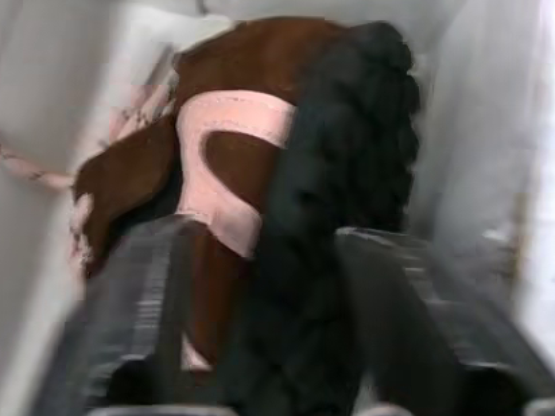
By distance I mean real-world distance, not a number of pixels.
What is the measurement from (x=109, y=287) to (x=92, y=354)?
0.01 m

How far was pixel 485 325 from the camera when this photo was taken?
6.4 cm

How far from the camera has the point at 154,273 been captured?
0.07 m

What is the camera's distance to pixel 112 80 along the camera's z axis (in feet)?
0.68

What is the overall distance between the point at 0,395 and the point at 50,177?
8.2cm

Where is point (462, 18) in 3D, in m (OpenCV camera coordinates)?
(0.057, -0.059, 0.169)

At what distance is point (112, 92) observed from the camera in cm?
20.7

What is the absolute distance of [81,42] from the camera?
21.4 centimetres

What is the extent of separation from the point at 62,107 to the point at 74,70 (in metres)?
0.02

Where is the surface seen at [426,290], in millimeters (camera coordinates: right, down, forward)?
(19, 10, 69)

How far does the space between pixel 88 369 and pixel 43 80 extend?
0.617 feet

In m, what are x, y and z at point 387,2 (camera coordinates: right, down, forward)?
(0.036, -0.068, 0.178)

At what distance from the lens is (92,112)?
0.20m

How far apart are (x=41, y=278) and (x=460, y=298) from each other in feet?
0.55

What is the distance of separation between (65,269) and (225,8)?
119 millimetres

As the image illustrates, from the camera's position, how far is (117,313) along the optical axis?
6.0cm

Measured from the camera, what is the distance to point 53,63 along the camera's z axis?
0.694ft

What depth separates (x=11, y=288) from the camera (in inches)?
7.58
